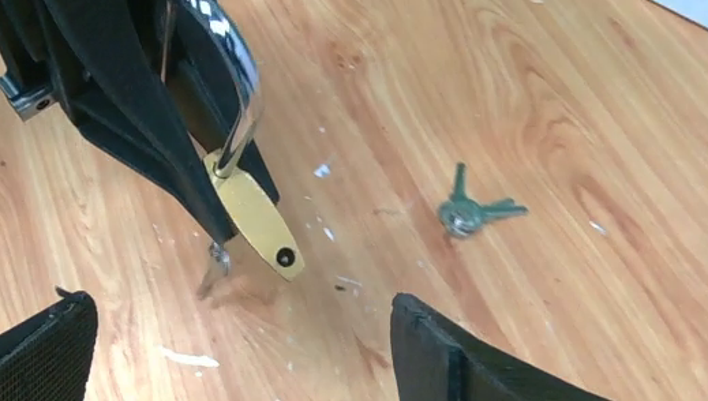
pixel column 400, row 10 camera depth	41.5 centimetres
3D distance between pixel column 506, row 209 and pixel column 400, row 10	15.8 centimetres
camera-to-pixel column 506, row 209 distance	35.5 centimetres
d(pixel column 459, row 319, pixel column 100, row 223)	21.6 centimetres
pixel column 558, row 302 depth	33.5 centimetres
